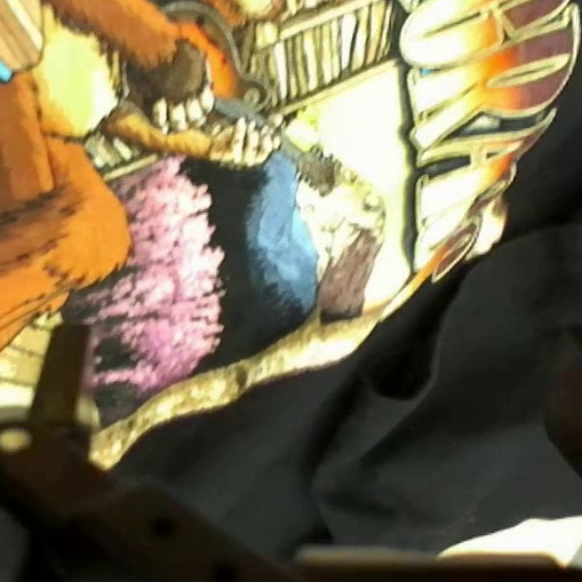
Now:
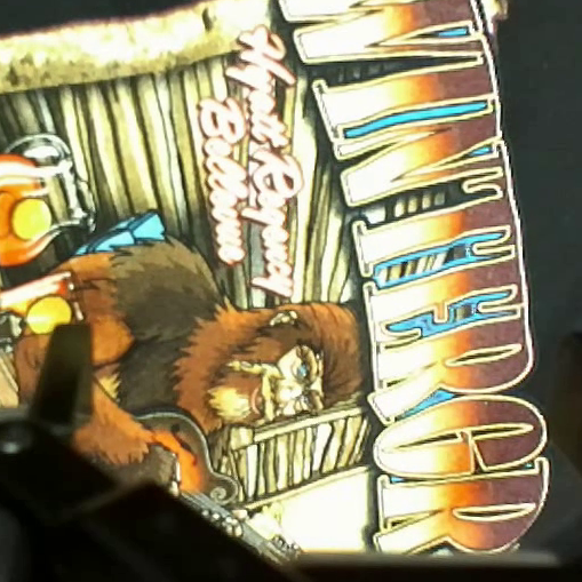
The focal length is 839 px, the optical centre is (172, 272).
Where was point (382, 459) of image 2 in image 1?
[410, 50]
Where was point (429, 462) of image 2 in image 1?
[457, 46]
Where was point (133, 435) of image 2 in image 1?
[159, 29]
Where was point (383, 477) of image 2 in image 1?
[413, 71]
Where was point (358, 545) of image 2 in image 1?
[398, 153]
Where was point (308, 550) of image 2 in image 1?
[348, 156]
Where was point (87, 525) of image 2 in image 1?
on the gripper
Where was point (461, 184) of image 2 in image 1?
out of view
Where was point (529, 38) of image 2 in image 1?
out of view
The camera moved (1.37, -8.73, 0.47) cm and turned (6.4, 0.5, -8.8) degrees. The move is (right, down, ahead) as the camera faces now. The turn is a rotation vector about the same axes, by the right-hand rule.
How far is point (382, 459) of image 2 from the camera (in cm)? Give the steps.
Match in image 1: (410, 50)
Lens distortion: small
With the camera's turn undone = (410, 50) rotated by (-6.4, -0.5, 8.8) degrees = (421, 185)
Shift in y = 185 − 459 = -274 px
Pixels from centre = 185 − 272 = -87 px
Depth = (focal length × move down − pixels from centre × move ahead) / shift = (839 × (-8.73) − (-87) × 0.47) / (-274) = (-7324.47 − (-40.89)) / (-274) = -7283.58 / (-274) = 26.6 cm
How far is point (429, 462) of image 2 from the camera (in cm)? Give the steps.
Match in image 1: (457, 46)
Lens distortion: small
With the camera's turn undone = (457, 46) rotated by (-6.4, -0.5, 8.8) degrees = (467, 188)
Shift in y = 188 − 462 = -274 px
Pixels from centre = 188 − 272 = -84 px
Depth = (focal length × move down − pixels from centre × move ahead) / shift = (839 × (-8.73) − (-84) × 0.47) / (-274) = (-7324.47 − (-39.48)) / (-274) = -7284.99 / (-274) = 26.6 cm
